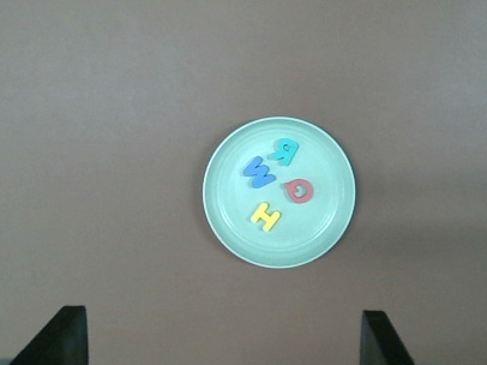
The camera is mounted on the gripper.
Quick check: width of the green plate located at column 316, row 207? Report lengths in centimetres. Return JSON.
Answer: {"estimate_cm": 20.0}
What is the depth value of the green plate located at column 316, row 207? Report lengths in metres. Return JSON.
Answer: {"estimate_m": 0.630}
